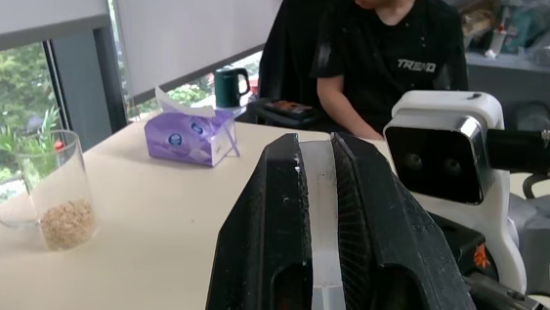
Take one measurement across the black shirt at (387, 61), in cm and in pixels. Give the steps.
Actual span ≈ 41.8 cm
Edge pixels: (312, 70), (463, 53)
Apparent span = √((463 − 312)² + (70 − 53)²) = 152 px
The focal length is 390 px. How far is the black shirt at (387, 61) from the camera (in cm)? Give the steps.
Distance from the camera = focal length × actual span / apparent span = 390 × 41.8 / 152 = 107.2 cm
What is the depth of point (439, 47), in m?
1.037
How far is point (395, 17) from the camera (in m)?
1.049
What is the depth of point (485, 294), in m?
0.149
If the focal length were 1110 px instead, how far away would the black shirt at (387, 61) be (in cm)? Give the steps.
Distance from the camera = focal length × actual span / apparent span = 1110 × 41.8 / 152 = 305.2 cm
